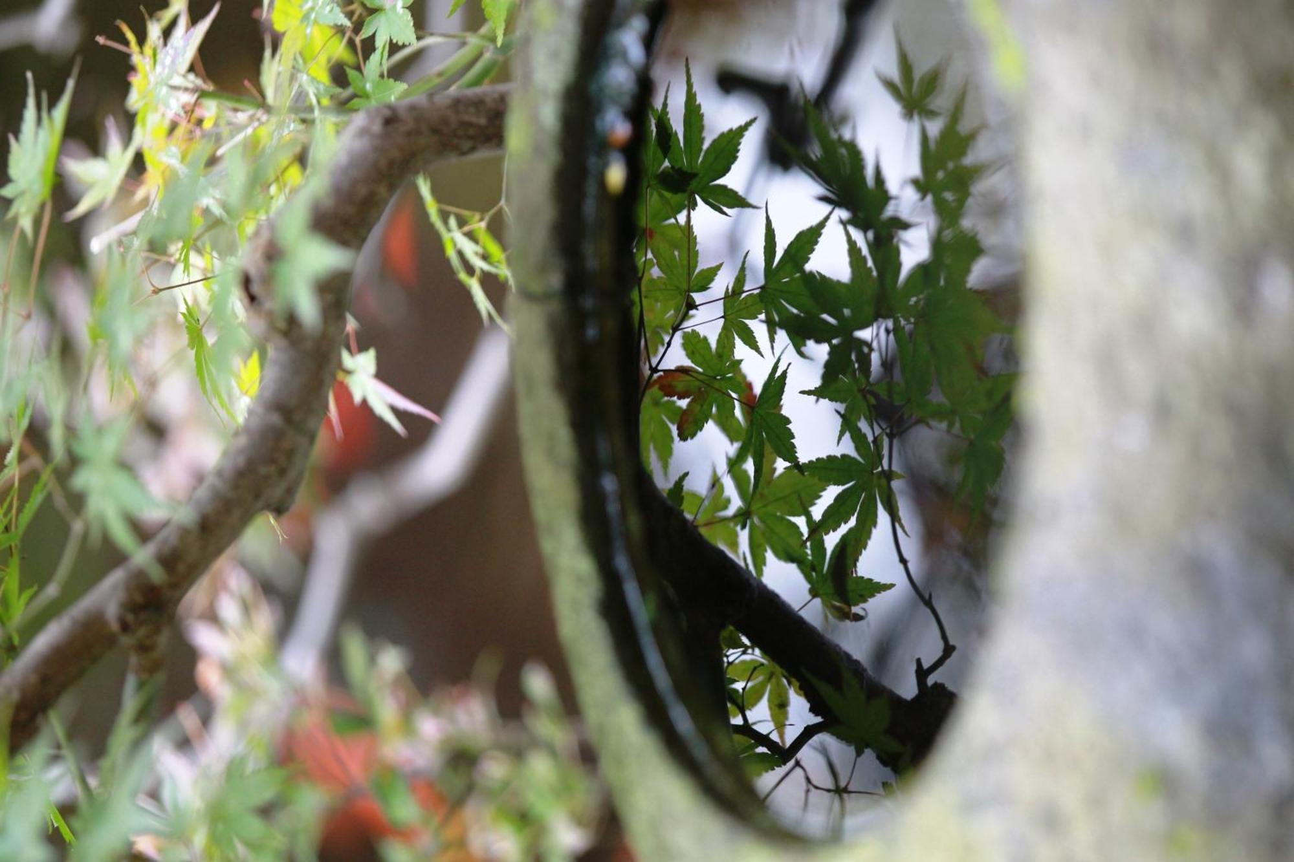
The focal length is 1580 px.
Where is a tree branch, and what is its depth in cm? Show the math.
Location: (396, 500)
Edge pixels: (279, 660), (507, 339)
Size in the image = √((507 − 279)² + (660 − 339)²) = 394 px
Real size ≈ 25.0 cm
Distance = focal length × real size / size in the image = 1580 × 25.0 / 394 = 100.3 cm
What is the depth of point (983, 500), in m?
0.52
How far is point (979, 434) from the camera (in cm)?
51.2
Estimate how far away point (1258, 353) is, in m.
0.34
